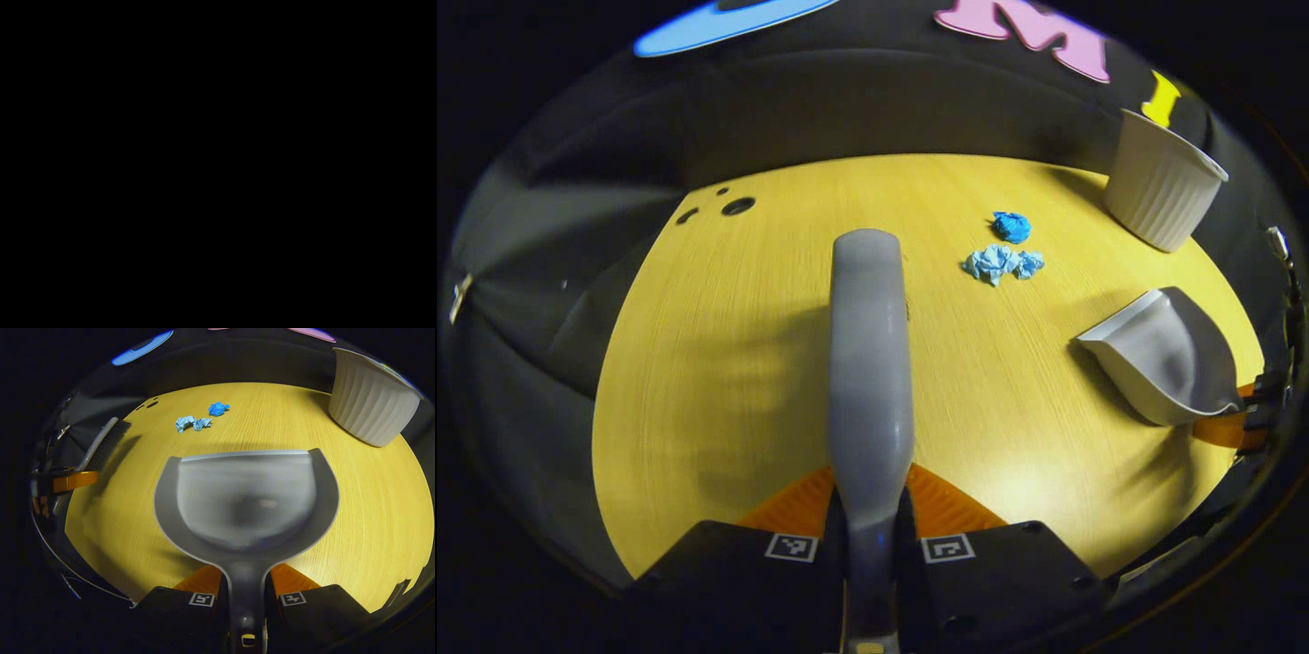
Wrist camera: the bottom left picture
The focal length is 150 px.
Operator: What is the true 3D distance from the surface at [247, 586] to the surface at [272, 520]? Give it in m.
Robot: 0.086 m
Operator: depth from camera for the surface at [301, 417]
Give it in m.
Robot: 0.225 m
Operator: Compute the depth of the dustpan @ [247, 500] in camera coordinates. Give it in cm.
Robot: 16.3 cm
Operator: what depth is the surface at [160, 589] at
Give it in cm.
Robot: 6.9 cm
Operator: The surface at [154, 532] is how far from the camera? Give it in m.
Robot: 0.179 m
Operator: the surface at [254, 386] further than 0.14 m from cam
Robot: Yes
